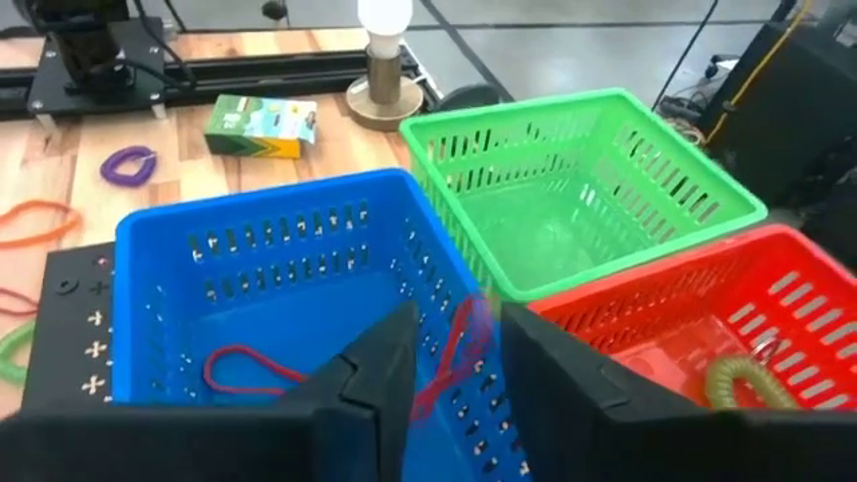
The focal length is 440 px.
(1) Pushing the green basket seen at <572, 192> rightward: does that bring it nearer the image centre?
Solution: no
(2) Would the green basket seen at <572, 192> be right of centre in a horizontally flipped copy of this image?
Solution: no
